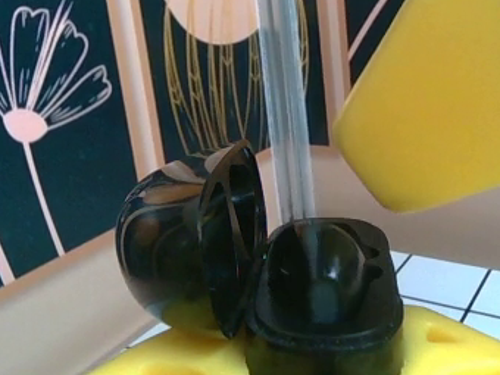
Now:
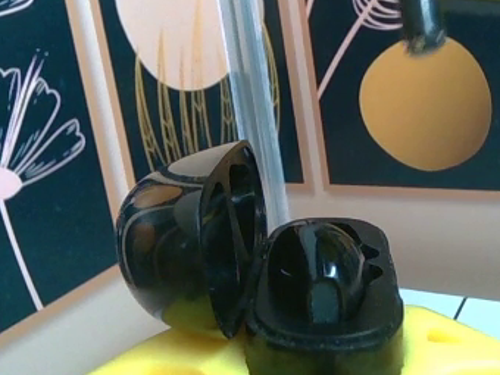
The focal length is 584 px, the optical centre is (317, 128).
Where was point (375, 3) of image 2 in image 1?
out of view
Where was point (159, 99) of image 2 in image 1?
[187, 51]
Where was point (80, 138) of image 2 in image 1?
[106, 86]
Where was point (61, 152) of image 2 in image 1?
[87, 98]
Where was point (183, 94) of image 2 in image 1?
[211, 48]
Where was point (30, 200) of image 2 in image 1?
[54, 145]
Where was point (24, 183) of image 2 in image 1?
[49, 127]
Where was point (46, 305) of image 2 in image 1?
[67, 251]
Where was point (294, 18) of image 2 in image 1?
out of view
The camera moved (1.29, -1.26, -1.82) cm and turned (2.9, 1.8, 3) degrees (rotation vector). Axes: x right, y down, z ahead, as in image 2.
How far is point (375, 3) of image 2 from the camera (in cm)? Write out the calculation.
Match in image 1: out of view, so can't triangulate
Depth by eye ≈ 75.1 cm
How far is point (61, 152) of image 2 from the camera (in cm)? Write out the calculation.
Match in image 1: (87, 98)
Lens distortion: small
Without the rotation = (87, 98) rotated by (-2.9, -1.8, -3) degrees = (65, 140)
Disparity in y = 140 - 152 = -12 px
Pixels from centre = 140 - 128 = 12 px
Depth = (focal length × move down - pixels from centre × move ahead) / disparity = (584 × (-1.26) - 12 × (-1.82)) / (-12) = (-735.84 - (-21.84)) / (-12) = -714 / (-12) = 59.5 cm
